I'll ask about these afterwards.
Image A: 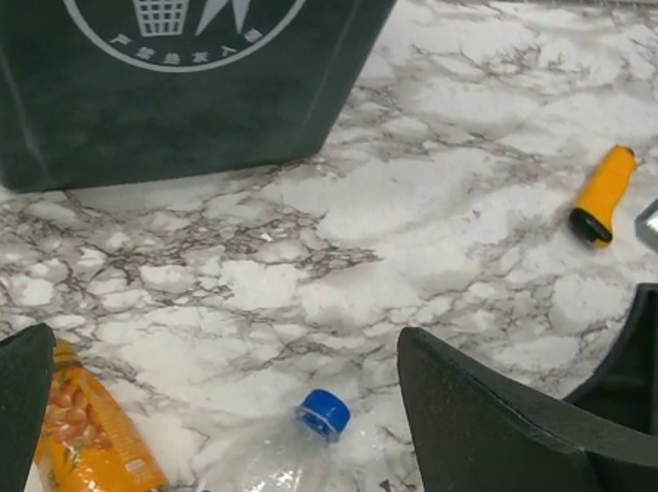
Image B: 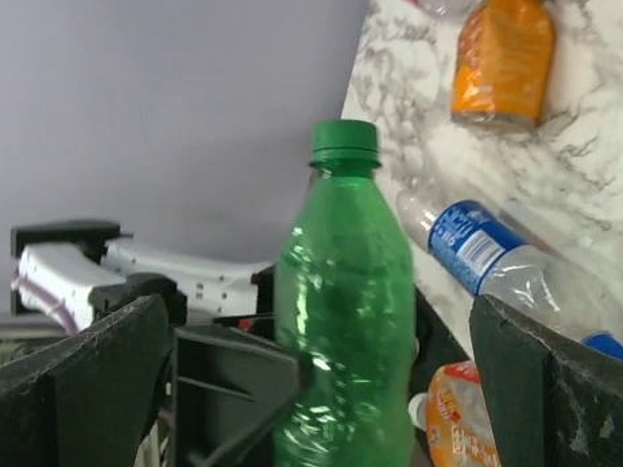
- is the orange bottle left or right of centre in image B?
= right
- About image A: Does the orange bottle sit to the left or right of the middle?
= left
